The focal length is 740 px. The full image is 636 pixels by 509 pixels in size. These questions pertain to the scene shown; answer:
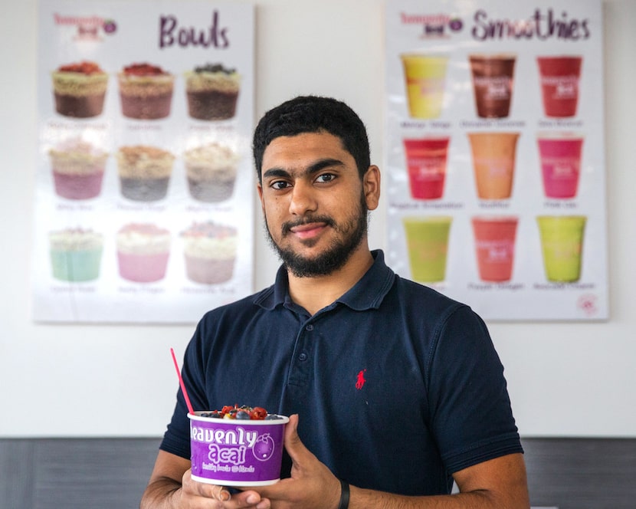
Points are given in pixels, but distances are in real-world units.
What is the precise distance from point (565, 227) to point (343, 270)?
1020 millimetres

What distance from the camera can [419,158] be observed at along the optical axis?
2.01m

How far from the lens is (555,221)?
201 centimetres

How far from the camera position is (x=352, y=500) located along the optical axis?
969 millimetres

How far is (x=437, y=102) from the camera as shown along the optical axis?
2.02 metres

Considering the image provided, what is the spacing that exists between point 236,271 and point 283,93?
506mm

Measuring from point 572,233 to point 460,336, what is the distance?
3.39 ft

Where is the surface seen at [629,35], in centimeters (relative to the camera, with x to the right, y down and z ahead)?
(86, -61, 205)

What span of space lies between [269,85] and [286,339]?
105 cm

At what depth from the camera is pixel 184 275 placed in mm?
2000

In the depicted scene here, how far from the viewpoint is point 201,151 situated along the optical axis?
202 centimetres

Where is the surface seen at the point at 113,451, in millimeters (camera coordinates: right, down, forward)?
(-542, 523, 1960)

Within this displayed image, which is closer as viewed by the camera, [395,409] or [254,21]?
[395,409]

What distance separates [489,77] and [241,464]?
146 centimetres

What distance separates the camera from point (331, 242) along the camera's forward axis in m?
1.15

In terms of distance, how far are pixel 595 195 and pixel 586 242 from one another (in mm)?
132

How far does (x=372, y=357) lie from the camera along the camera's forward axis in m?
1.12

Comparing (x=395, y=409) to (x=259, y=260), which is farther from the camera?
(x=259, y=260)

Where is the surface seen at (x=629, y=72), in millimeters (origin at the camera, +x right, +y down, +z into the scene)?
(860, -502, 2039)

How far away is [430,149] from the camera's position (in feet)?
6.61
